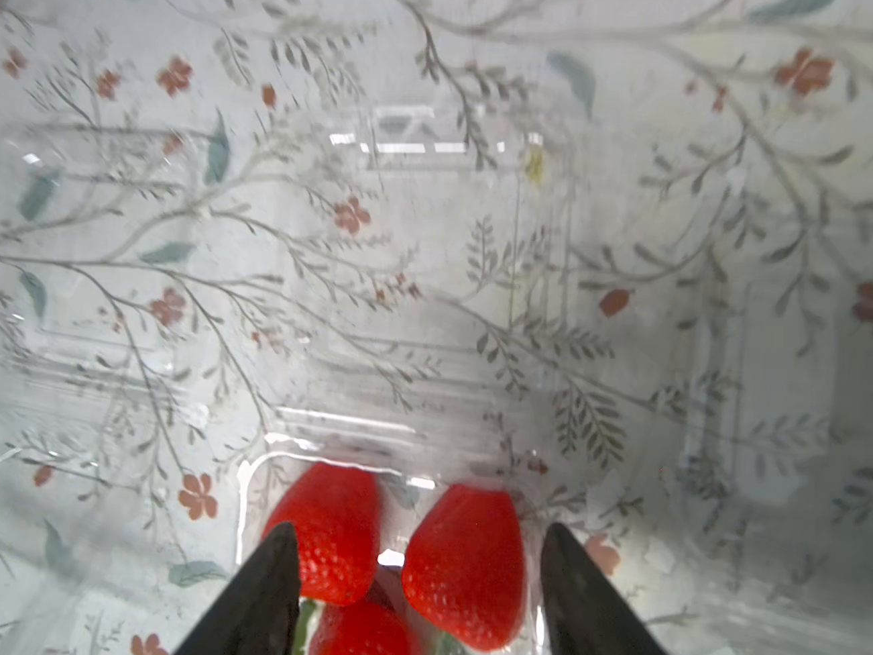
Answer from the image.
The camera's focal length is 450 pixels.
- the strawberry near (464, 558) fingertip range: 4.2 centimetres
